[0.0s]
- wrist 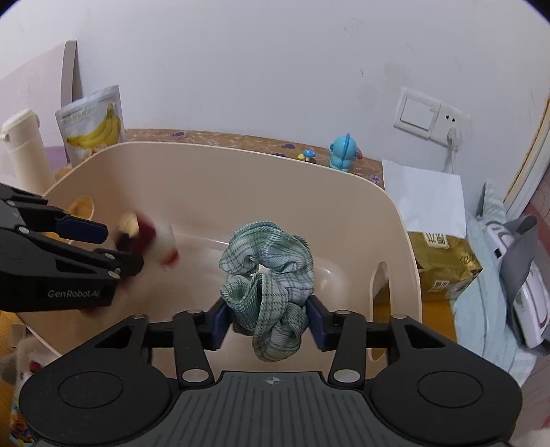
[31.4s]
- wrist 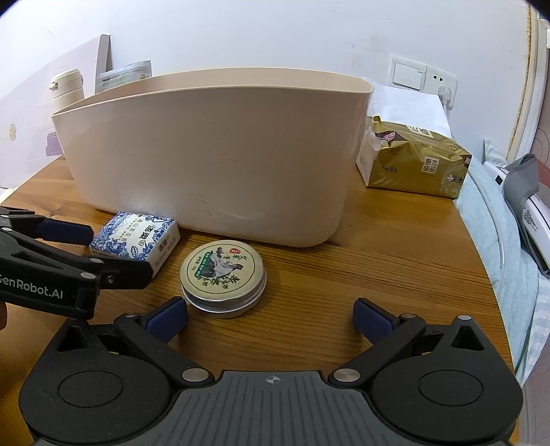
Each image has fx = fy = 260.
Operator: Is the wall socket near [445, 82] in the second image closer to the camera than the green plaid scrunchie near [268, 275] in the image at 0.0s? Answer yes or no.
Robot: No.
